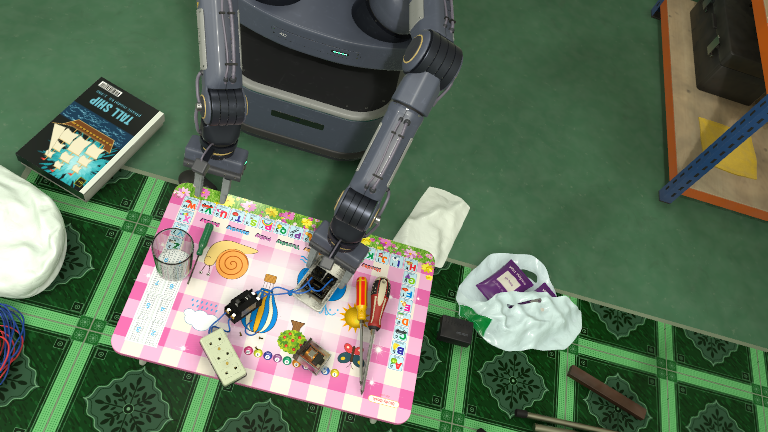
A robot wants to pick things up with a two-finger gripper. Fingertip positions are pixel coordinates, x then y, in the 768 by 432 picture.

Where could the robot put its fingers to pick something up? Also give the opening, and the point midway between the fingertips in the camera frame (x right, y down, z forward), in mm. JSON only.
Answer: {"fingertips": [[221, 311], [264, 300]], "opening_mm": 88, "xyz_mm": [-282, 181, 1346]}

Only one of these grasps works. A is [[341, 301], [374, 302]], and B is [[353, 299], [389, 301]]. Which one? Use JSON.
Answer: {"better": "B", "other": "finger_hits_object"}

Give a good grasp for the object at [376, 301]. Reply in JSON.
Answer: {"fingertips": [[353, 311], [386, 313]]}

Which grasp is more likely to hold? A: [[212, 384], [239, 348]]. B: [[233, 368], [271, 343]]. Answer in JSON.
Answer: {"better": "A", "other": "finger_hits_object"}

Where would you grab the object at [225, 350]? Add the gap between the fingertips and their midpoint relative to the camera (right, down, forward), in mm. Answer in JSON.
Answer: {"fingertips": [[206, 369], [238, 351]], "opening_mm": 69, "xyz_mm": [-312, 280, 1299]}

